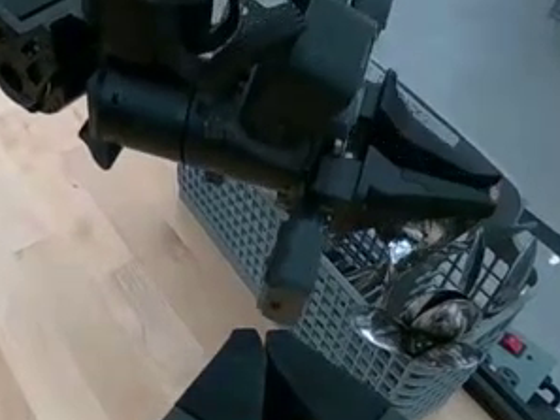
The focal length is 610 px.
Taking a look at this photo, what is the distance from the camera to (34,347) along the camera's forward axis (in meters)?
0.47

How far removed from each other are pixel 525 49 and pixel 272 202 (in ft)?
7.70

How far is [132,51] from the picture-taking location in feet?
0.91

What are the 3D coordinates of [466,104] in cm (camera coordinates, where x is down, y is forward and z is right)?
(-36.0, 222.3, 63.3)

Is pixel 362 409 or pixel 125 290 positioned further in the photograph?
pixel 125 290

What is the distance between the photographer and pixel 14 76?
32.3cm

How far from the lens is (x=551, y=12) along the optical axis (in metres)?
2.73

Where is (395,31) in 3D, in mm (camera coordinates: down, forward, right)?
(-699, 2508, 439)

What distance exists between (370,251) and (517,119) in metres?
1.95

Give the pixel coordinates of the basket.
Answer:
[410, 345]

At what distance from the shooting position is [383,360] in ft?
1.28

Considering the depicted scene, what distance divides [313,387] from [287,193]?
0.23m

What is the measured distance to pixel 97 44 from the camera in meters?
0.29

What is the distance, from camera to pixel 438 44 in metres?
2.47

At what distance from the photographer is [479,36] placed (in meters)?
2.54

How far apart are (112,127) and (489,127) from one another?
6.625 feet

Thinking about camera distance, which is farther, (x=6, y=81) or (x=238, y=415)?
(x=6, y=81)

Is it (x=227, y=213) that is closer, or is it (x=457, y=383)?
(x=457, y=383)
